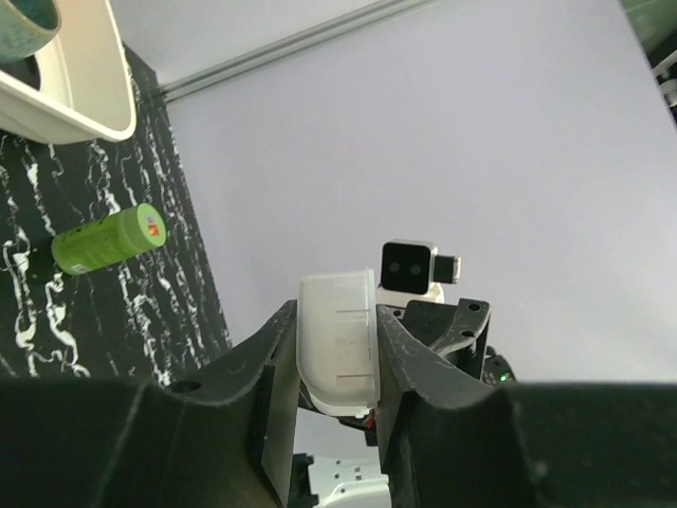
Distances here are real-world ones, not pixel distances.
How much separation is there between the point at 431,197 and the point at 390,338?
0.764 m

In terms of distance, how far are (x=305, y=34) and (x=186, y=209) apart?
1.481 ft

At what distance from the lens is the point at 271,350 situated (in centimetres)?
9.6

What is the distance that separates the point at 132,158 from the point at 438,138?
0.573 metres

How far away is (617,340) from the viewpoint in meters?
0.775

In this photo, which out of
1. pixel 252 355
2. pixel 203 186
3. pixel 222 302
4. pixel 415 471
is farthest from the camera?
pixel 203 186

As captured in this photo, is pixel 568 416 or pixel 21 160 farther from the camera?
pixel 21 160

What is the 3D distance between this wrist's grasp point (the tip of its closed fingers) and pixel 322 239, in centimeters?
70.6

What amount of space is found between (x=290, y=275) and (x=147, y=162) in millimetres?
338

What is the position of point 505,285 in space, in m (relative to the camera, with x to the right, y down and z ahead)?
(0.324, 0.054, 0.807)

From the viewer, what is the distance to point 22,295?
0.384m

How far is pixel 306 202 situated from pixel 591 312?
60.1cm

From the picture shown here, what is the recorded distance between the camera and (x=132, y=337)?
1.702 ft

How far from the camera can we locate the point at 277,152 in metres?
0.880

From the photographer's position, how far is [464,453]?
0.150 ft

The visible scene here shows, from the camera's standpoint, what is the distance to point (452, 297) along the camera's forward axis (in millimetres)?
814

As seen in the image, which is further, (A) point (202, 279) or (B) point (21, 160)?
(A) point (202, 279)

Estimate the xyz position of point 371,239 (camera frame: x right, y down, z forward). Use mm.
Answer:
(65, -37, 842)

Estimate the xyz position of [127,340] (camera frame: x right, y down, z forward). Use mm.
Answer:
(-264, 102, 508)

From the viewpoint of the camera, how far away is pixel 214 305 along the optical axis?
2.554 ft

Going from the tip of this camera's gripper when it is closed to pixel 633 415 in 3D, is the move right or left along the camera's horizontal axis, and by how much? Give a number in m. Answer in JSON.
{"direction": "right", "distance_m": 0.026}

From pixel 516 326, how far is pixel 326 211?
0.442 meters

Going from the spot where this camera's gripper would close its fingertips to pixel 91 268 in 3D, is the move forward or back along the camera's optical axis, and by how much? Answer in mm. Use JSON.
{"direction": "forward", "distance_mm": 298}

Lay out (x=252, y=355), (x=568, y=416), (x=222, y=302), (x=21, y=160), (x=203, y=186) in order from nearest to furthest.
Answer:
(x=568, y=416) → (x=252, y=355) → (x=21, y=160) → (x=222, y=302) → (x=203, y=186)

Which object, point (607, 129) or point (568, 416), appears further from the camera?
point (607, 129)

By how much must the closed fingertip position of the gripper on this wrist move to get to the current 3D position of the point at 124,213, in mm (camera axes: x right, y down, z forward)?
(-224, -66, 280)

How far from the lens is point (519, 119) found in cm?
82.9
